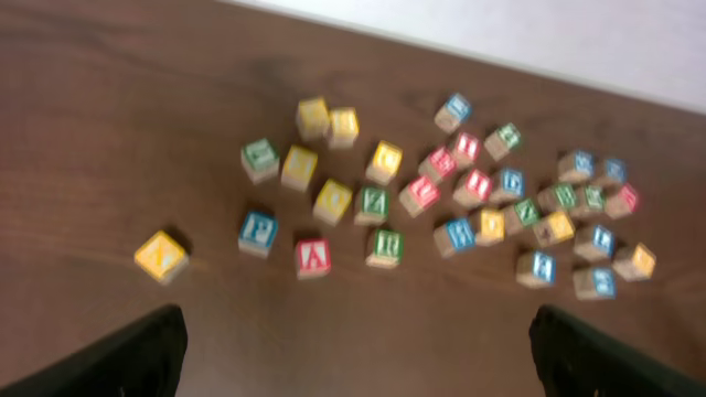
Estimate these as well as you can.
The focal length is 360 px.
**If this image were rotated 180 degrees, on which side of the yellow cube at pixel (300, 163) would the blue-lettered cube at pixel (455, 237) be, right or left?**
left

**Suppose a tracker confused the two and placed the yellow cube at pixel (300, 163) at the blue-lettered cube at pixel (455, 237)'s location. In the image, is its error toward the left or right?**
right

